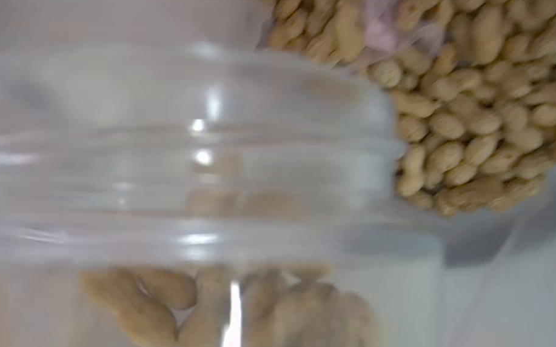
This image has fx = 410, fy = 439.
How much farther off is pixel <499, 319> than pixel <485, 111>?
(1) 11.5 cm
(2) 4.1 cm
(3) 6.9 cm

(2) 4.1 cm

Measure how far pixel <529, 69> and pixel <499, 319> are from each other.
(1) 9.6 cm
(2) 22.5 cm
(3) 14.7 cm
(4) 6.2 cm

(3) 14.7 cm

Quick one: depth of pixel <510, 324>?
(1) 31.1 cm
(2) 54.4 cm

(1) 31.1 cm

